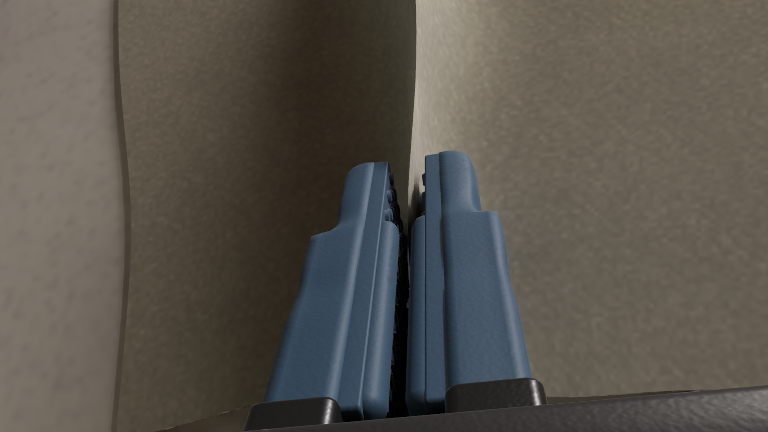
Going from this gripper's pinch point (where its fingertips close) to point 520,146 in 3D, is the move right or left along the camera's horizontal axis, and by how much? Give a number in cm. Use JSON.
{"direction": "right", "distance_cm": 2.8}

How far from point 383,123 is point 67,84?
0.371 ft

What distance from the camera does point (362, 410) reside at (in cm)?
8.4

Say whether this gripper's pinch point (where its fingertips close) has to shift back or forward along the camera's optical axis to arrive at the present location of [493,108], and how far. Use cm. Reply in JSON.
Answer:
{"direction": "forward", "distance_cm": 2.0}

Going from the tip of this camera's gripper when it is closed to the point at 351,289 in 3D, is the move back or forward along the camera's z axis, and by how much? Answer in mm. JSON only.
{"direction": "back", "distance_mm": 48}

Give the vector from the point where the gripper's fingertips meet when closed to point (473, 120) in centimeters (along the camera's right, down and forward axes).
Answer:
(1.6, -2.4, 1.8)

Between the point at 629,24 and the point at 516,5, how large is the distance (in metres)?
0.032

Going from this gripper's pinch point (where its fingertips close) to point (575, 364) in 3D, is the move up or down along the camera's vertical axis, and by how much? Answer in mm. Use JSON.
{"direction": "down", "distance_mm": 36}

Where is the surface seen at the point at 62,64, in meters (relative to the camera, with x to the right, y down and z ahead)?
(-0.110, -0.052, 0.216)

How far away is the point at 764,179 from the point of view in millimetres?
152

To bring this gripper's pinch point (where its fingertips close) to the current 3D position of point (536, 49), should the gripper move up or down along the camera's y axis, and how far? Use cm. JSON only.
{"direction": "up", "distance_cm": 4.5}

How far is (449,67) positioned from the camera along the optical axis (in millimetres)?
171

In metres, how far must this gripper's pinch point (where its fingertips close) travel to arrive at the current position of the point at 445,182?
0.024

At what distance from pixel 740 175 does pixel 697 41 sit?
41 millimetres

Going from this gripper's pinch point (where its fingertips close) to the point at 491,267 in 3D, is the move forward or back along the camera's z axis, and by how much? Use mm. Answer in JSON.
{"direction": "back", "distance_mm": 50}

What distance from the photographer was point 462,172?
0.438ft

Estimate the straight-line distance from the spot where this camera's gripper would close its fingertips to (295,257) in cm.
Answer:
3.7

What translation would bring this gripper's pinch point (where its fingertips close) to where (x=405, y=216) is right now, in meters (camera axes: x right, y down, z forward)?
(-0.002, 0.002, 0.006)

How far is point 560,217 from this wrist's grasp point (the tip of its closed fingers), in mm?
36

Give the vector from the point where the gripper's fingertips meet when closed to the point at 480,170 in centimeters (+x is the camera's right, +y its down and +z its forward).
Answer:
(1.8, -1.0, 1.3)
